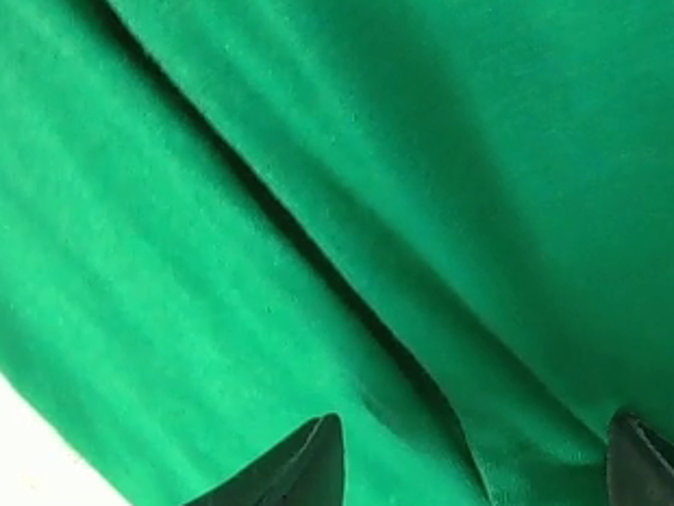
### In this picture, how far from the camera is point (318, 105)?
It's about 131 mm away.

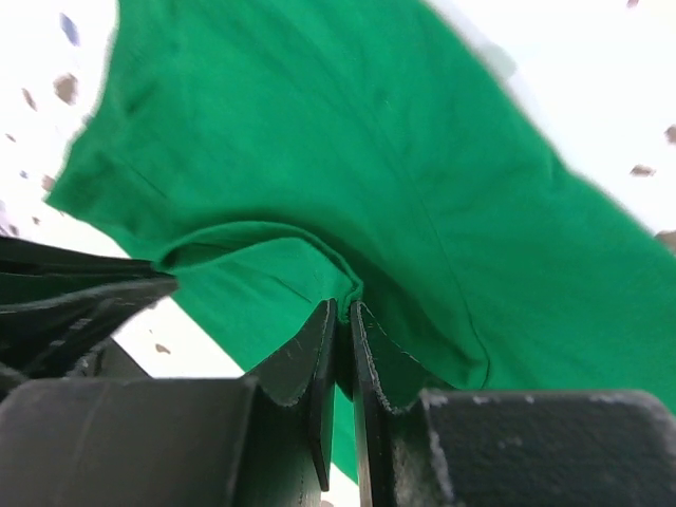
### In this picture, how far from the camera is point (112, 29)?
It's about 210 mm away.

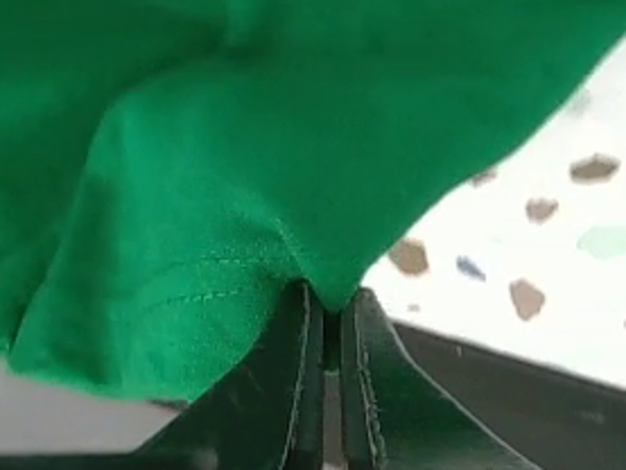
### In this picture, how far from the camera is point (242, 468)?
It's about 76 mm away.

